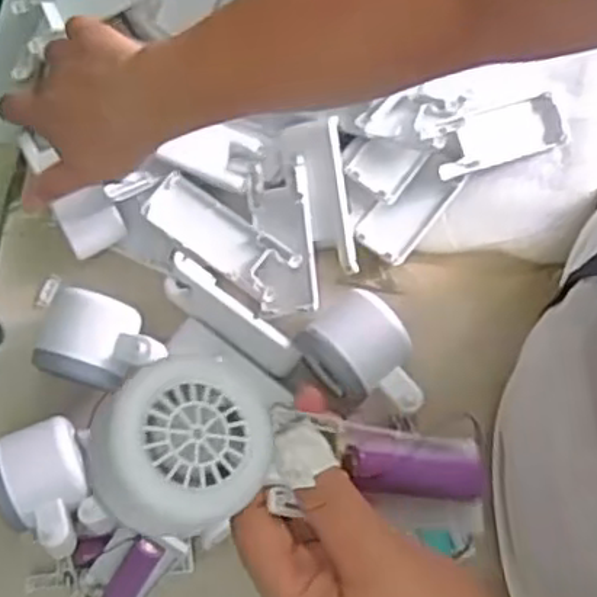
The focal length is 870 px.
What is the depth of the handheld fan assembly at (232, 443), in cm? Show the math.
Endpoints: (86, 450), (477, 448)
True size ≈ 14.6 cm
Size in pixels = √((477 - 86)² + (450 - 448)²) = 391 px
Depth = focal length × true size / size in pixels = 870 × 14.6 / 391 = 32.5 cm
